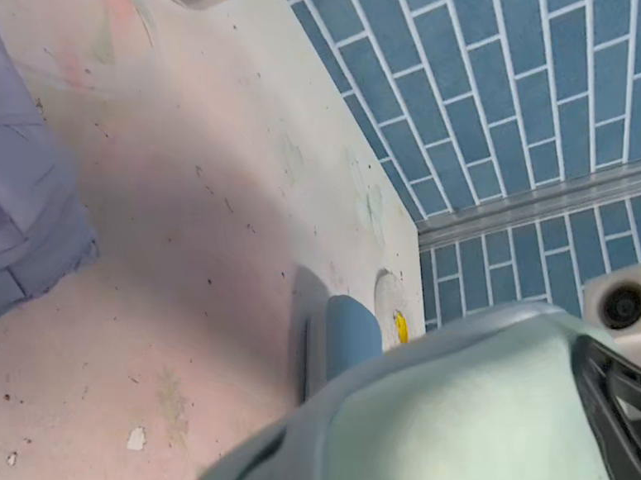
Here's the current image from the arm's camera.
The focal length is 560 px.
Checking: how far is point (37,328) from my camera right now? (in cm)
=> 21.4 cm
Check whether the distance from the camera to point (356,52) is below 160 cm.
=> yes
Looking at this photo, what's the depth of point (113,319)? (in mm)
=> 249 mm
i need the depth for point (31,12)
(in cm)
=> 25.7 cm
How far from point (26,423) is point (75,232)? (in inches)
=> 2.7 in
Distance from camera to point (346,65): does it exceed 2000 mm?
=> no
